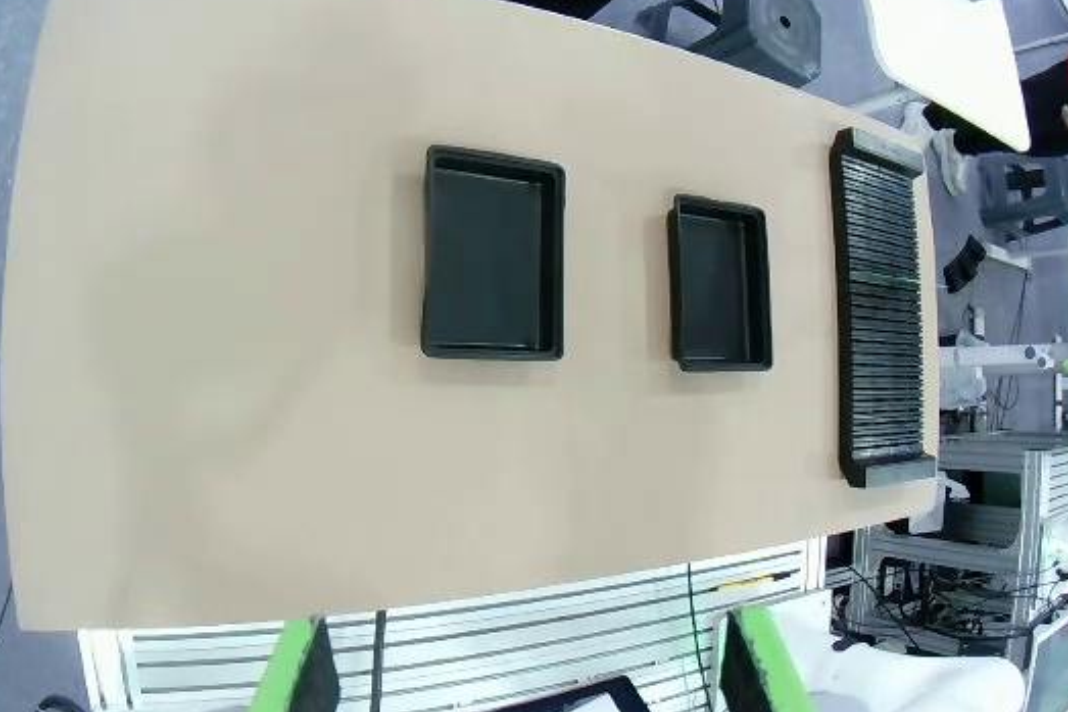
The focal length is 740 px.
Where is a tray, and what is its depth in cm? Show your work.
Position in the image: (495, 207)
Opposite edges: (428, 251), (563, 253)
Size in the image = sqrt((563 - 428)**2 + (253 - 251)**2) = 135 px
Actual size ~ 12.9 cm
Distance from the camera = focal length * actual size / size in the image = 740 * 12.9 / 135 = 70.7 cm
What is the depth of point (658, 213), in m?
0.772
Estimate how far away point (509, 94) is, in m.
0.686
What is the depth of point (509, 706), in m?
0.846
